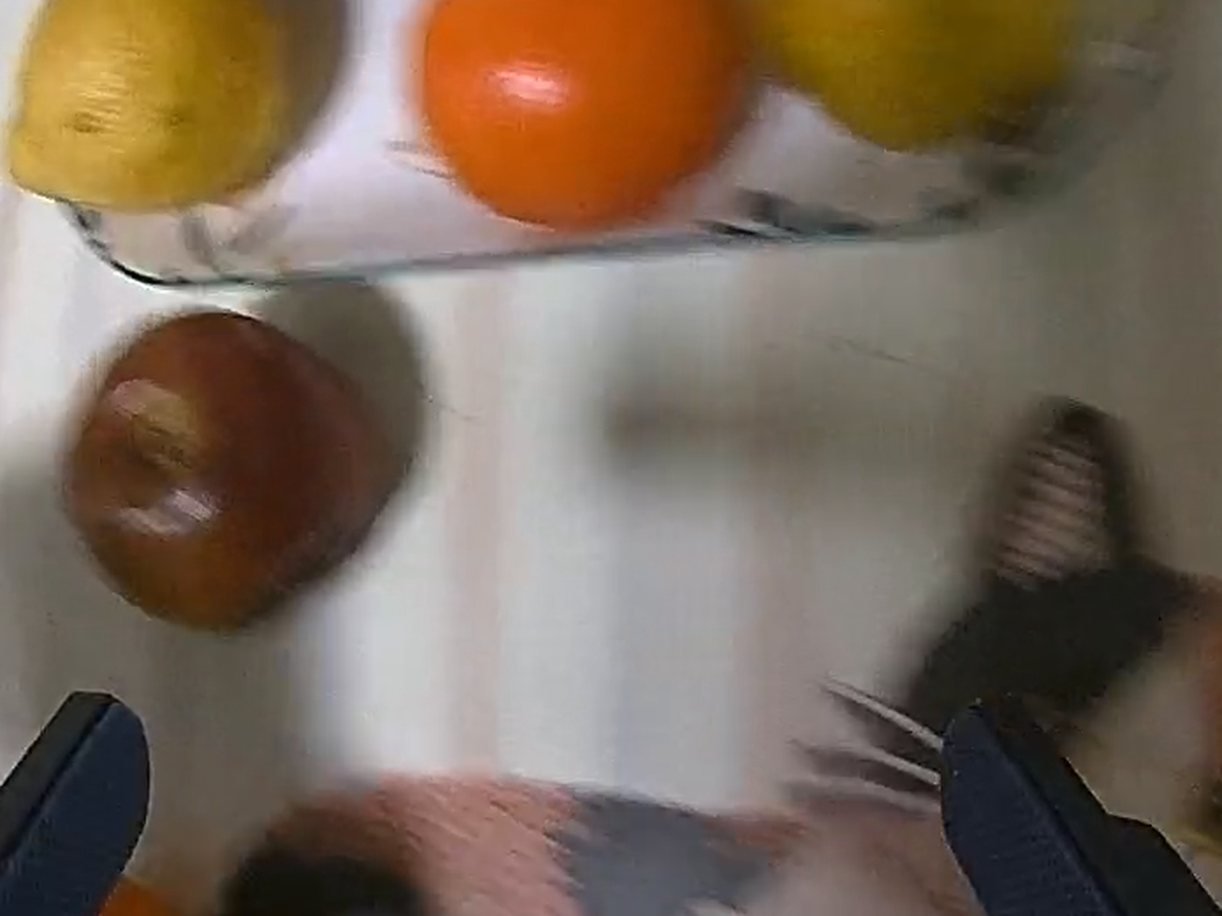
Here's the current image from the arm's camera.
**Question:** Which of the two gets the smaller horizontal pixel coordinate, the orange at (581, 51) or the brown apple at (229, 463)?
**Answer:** the brown apple

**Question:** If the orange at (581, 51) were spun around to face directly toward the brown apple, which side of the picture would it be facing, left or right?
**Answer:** left

